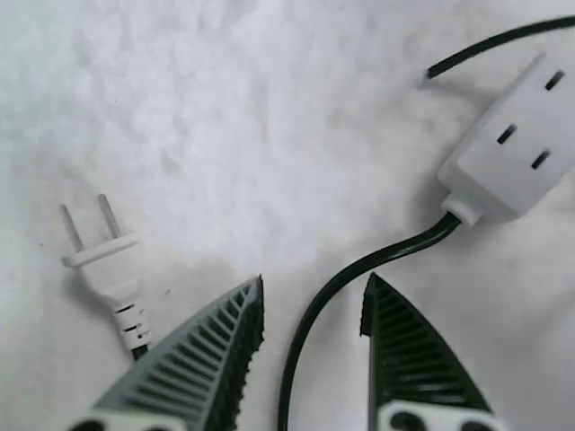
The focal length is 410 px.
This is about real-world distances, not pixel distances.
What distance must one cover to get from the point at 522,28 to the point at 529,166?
0.052m

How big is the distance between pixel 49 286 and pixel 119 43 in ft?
0.283

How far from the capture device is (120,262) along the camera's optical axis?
125 millimetres

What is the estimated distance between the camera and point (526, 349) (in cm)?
12.2

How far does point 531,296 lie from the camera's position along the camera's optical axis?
0.404 ft

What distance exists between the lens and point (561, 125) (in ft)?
0.357

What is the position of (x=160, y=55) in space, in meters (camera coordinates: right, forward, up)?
(-0.041, 0.141, 0.054)

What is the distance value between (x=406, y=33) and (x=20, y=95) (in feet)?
0.442

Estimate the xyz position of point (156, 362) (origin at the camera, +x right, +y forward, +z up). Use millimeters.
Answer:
(-27, 92, -34)

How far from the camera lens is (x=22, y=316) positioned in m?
0.136

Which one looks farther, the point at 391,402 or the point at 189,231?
the point at 189,231

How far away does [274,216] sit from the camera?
0.131 metres

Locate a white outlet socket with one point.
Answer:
(517,148)

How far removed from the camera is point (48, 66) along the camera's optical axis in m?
0.145

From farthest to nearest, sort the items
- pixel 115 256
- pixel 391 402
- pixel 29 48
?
pixel 29 48 > pixel 115 256 > pixel 391 402

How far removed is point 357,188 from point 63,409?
4.62 inches

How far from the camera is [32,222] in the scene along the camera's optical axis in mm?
139

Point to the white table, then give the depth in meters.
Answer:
(225, 108), 0.137 meters

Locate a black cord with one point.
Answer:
(359,269)

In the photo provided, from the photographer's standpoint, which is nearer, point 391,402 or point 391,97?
point 391,402
